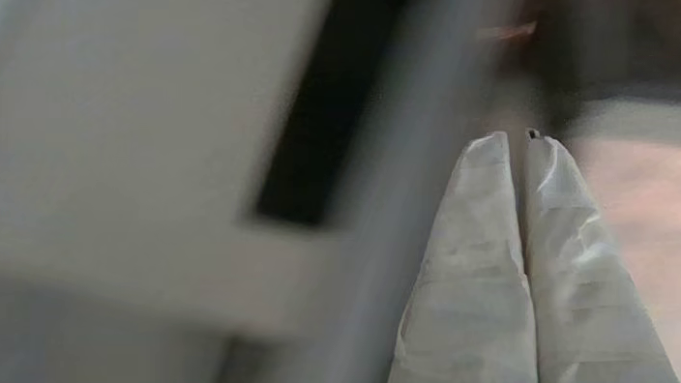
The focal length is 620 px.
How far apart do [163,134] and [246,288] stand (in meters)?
0.237

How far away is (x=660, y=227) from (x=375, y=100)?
12.12 inches

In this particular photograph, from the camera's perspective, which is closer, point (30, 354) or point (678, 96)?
point (678, 96)

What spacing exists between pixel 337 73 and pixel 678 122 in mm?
354

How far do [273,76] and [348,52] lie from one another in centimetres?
9.5

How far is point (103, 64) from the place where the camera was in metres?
0.868

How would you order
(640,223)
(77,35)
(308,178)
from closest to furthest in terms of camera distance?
(640,223) → (308,178) → (77,35)

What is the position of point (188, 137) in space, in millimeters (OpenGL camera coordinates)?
(-169, 61, -748)

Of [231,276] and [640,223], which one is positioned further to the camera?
[231,276]

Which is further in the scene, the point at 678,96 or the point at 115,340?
the point at 115,340

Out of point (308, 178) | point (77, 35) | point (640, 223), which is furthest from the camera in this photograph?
point (77, 35)

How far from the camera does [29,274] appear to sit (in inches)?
30.92

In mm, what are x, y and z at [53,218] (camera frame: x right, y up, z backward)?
(-332, -31, -800)

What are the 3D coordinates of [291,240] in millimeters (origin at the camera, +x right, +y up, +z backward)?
(-46, -48, -631)

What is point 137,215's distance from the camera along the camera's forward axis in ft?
2.422

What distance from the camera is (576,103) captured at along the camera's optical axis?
1.745 feet

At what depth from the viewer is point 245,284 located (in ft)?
2.092

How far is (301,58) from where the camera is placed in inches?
28.18

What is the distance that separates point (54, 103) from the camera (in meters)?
0.881

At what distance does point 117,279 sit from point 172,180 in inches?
4.71

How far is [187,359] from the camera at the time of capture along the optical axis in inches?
25.62

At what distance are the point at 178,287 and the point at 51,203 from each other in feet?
0.782

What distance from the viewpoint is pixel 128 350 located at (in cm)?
68.9
